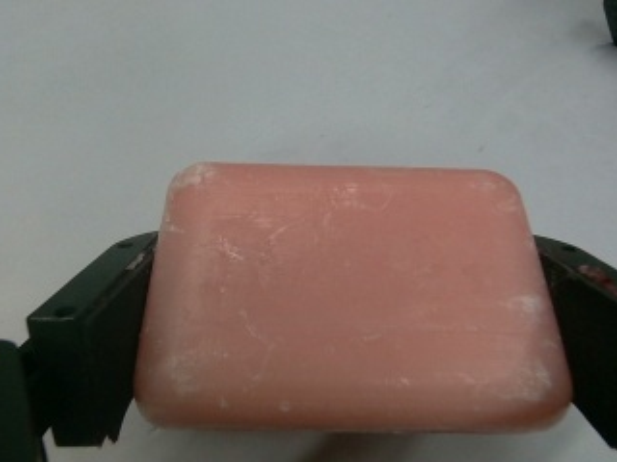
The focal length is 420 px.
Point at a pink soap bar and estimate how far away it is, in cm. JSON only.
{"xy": [349, 308], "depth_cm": 7.3}
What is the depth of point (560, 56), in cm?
18.1
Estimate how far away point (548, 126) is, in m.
0.161
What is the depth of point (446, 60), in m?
0.179
